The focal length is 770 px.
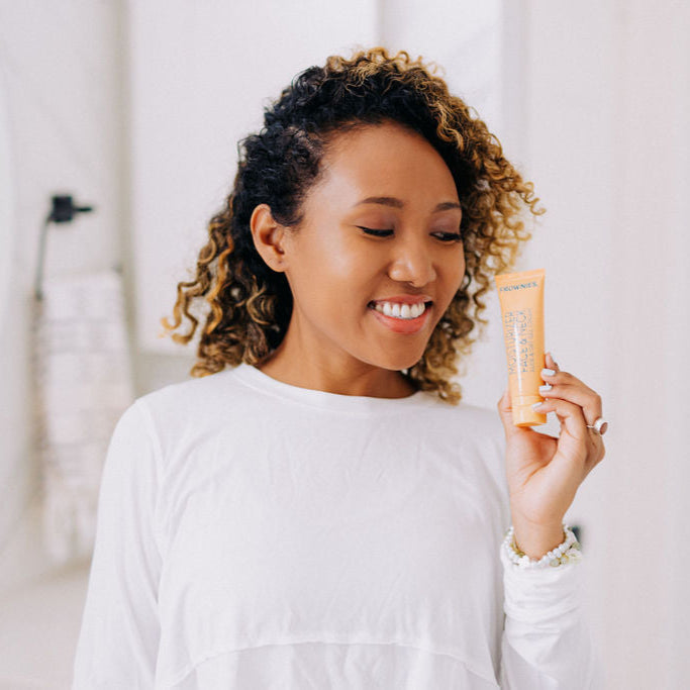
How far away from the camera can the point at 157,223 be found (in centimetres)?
115

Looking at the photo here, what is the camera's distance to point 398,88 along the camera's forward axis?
646mm

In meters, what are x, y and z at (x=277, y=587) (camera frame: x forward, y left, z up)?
(0.62, 0.05, -0.19)

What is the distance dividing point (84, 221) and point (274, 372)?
21.2 inches

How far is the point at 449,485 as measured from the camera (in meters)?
0.67

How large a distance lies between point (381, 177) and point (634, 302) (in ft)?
1.96

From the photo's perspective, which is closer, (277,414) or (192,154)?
(277,414)

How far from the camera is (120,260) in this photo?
1197mm

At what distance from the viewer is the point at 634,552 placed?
110 cm

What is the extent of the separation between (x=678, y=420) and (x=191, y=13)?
2.85 feet

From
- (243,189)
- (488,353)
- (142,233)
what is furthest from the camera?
(142,233)

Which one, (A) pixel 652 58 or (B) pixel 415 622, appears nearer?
(B) pixel 415 622

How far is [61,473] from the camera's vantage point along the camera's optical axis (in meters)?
1.07

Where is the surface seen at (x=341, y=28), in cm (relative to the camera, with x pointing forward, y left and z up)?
(98, 0, 40)

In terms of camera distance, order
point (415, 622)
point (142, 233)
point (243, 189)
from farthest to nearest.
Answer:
point (142, 233) > point (243, 189) > point (415, 622)

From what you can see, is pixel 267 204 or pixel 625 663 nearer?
pixel 267 204

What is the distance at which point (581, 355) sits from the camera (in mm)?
1068

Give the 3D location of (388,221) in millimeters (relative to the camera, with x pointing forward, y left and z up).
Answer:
(602, -34, 96)

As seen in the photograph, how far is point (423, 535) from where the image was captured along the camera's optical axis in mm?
643

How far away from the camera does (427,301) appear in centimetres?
63

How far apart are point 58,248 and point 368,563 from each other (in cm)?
70

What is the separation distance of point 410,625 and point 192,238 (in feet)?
2.23

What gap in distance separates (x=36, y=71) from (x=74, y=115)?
79mm
